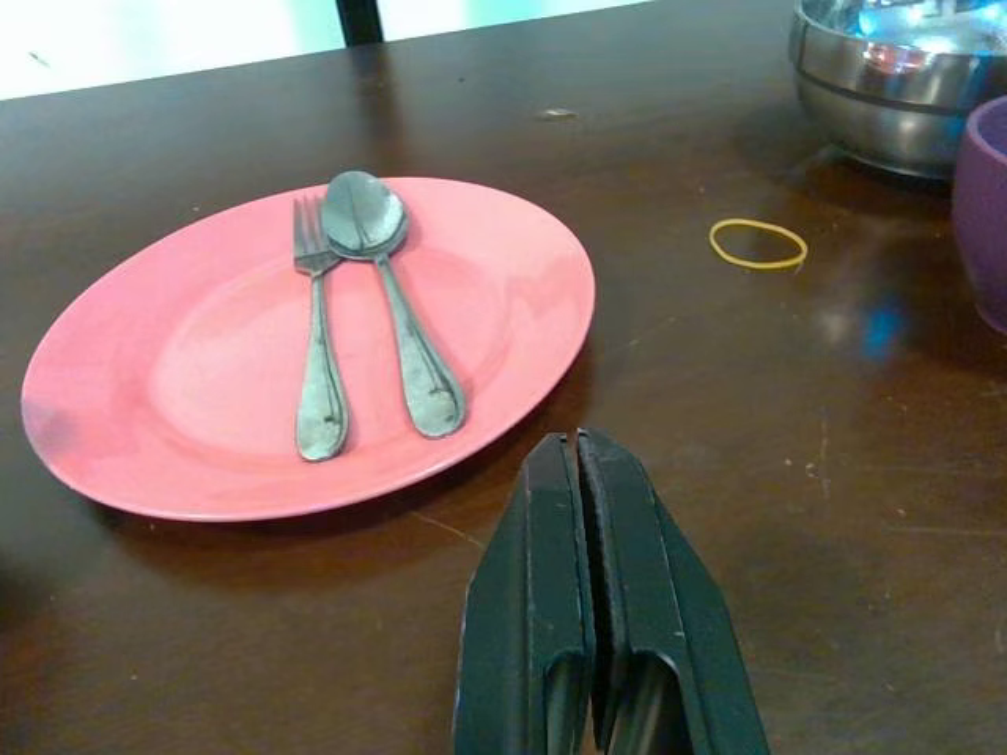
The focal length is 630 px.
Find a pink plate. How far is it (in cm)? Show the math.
Pixel: (205, 379)
Edges: (27, 435), (591, 266)
Size in the image = sqrt((591 - 27)^2 + (435 - 266)^2) = 589 px
Actual size ≈ 21.0 cm
Distance from the camera = focal length * actual size / size in the image = 630 * 21.0 / 589 = 22.5 cm
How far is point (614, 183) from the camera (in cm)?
35.6
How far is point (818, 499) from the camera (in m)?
0.190
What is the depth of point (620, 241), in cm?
30.7
